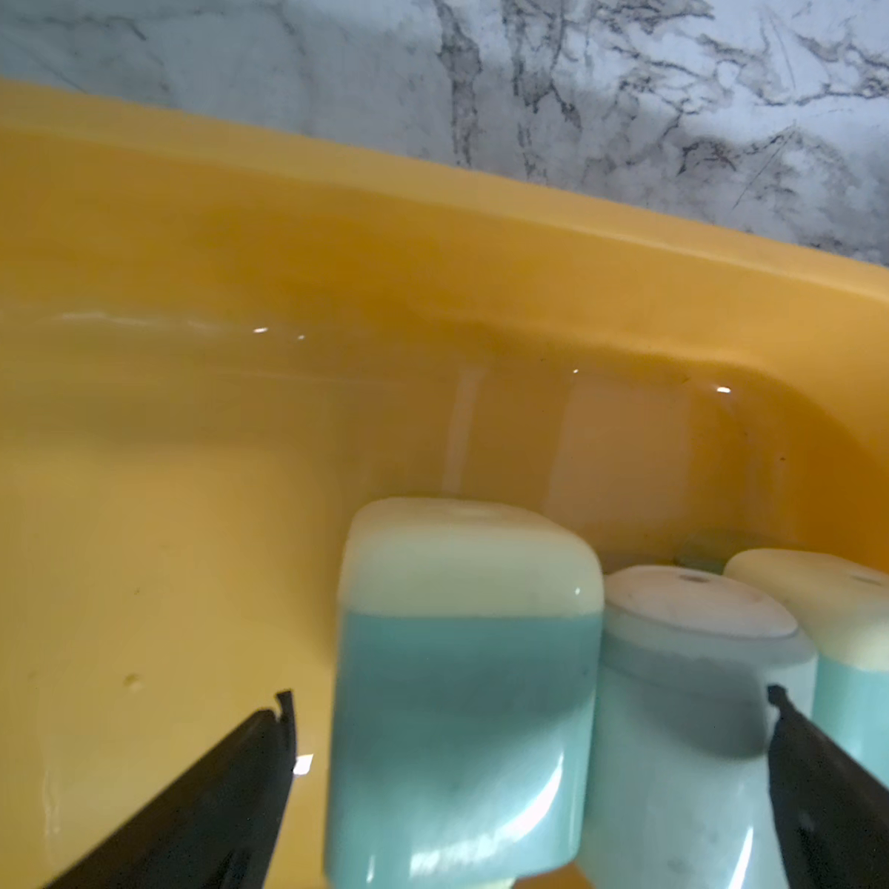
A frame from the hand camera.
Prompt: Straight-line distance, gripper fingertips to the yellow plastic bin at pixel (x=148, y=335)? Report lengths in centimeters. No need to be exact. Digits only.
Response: 14

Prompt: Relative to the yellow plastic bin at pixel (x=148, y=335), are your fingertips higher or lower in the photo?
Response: lower

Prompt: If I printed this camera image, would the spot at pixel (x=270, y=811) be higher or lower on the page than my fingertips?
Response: lower

